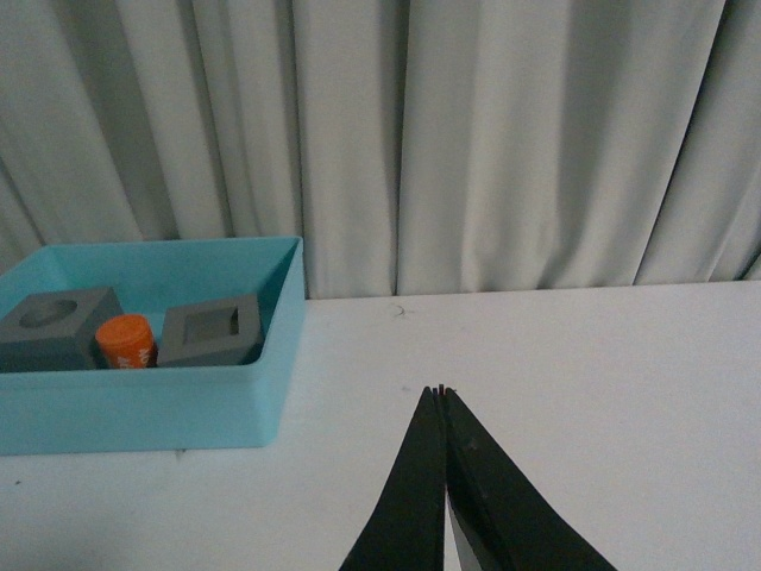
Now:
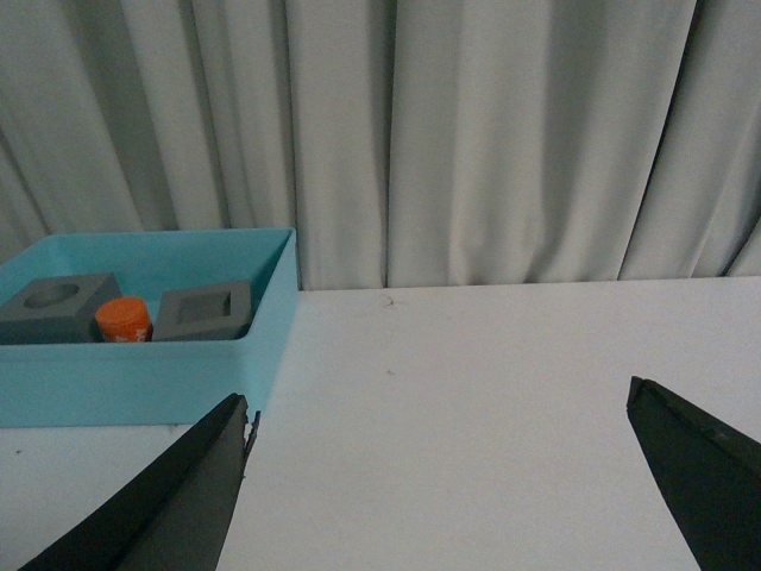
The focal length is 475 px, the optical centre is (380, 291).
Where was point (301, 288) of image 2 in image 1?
[308, 297]
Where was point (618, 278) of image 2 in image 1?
[635, 284]
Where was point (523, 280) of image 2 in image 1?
[537, 286]
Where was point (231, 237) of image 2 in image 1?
[236, 246]
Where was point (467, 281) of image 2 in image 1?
[479, 288]
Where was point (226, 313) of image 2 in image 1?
[234, 331]
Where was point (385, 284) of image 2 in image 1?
[395, 292]
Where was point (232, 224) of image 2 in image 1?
[235, 231]
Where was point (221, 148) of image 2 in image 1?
[224, 154]
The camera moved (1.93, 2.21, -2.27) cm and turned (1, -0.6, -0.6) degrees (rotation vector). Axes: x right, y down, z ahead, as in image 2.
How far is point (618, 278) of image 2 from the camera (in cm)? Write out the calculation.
In image 1: (635, 284)
Lens distortion: small
Without the rotation = (635, 284) rotated by (-1, 0.6, 0.6) degrees = (641, 295)
Shift in x = 641 - 618 = 23 px
Pixels from centre = 641 - 380 = 261 px
Depth = (focal length * move right - pixels from centre * move ahead) / shift = (475 * 1.93 - 261 * (-2.27)) / 23 = (916.75 - (-592.47)) / 23 = 1509.22 / 23 = 65.6 cm
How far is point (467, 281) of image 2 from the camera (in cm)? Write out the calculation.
In image 1: (479, 288)
Lens distortion: small
Without the rotation = (479, 288) rotated by (-1, 0.6, 0.6) degrees = (484, 297)
Shift in x = 484 - 467 = 17 px
Pixels from centre = 484 - 380 = 104 px
Depth = (focal length * move right - pixels from centre * move ahead) / shift = (475 * 1.93 - 104 * (-2.27)) / 17 = (916.75 - (-236.08)) / 17 = 1152.83 / 17 = 67.8 cm
